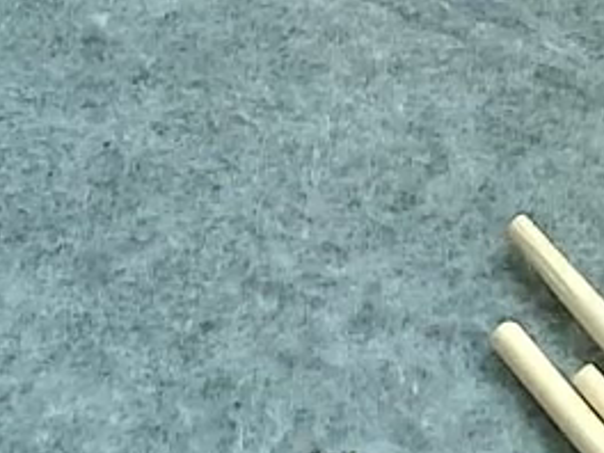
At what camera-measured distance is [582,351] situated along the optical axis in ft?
0.54

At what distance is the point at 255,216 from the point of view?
0.613 feet

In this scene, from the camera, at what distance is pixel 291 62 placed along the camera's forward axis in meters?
0.20

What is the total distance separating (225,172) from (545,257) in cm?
6.1

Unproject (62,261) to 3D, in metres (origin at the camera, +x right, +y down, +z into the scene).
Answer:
(-0.042, 0.007, 0.188)

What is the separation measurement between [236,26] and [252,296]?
2.29 inches

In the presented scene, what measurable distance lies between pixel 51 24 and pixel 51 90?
0.02m

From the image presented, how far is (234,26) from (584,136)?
0.07m

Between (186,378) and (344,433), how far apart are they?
0.03 meters

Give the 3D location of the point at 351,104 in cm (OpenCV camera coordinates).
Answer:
(0.9, -2.3, 19.5)

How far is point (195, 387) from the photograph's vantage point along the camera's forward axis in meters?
0.17

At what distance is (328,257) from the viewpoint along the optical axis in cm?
18.0

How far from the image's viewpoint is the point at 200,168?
193 millimetres

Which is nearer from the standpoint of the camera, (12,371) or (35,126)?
(12,371)

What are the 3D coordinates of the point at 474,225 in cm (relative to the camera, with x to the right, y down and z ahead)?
(3.0, 0.0, 17.9)

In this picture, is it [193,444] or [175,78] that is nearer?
[193,444]

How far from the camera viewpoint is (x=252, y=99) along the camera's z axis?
0.652ft

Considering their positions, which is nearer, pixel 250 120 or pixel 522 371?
pixel 522 371

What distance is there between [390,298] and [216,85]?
5.6cm

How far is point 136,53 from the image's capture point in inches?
8.19

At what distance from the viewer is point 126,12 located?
0.699ft
